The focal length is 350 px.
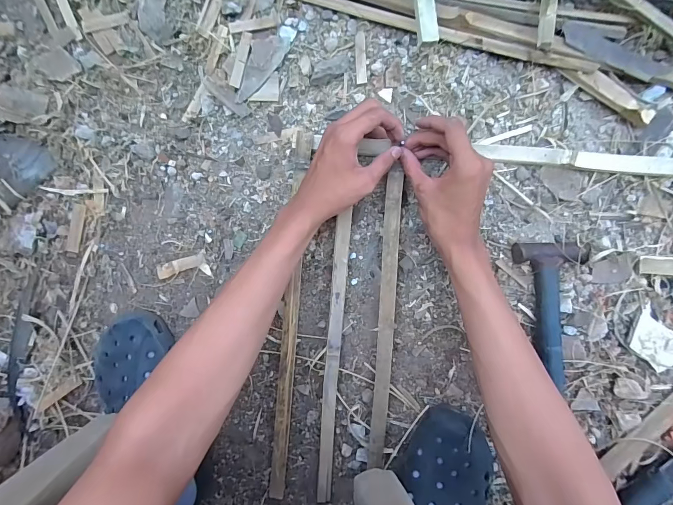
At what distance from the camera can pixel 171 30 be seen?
1.542 feet

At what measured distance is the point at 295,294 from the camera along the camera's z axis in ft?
1.522

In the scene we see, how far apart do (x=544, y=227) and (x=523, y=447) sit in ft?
0.893

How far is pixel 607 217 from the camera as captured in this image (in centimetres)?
43.9

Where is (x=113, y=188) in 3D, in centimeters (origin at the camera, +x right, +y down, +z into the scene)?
(-31.5, -9.0, 49.1)

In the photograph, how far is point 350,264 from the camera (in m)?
0.475

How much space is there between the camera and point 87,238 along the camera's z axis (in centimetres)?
49.5

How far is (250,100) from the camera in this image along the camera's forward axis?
18.68 inches

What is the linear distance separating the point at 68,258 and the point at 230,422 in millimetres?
331

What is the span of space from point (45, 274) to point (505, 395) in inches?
23.86

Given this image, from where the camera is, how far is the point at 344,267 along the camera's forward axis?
1.491 ft

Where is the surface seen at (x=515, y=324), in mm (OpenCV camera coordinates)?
(186, 74, 361)

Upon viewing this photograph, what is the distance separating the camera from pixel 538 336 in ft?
1.451

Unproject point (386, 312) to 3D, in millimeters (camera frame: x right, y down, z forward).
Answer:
(64, 78, 451)

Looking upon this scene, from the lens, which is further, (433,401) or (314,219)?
(433,401)

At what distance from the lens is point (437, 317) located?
46.8 cm

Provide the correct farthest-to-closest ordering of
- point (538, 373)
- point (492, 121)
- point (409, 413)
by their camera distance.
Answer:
point (409, 413)
point (492, 121)
point (538, 373)

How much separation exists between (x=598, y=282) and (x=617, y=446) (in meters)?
0.212

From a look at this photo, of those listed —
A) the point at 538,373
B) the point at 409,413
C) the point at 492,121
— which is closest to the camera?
the point at 538,373

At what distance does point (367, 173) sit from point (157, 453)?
32.0 centimetres

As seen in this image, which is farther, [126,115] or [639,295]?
[126,115]

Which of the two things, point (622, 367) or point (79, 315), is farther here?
point (79, 315)

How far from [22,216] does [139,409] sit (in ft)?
1.277
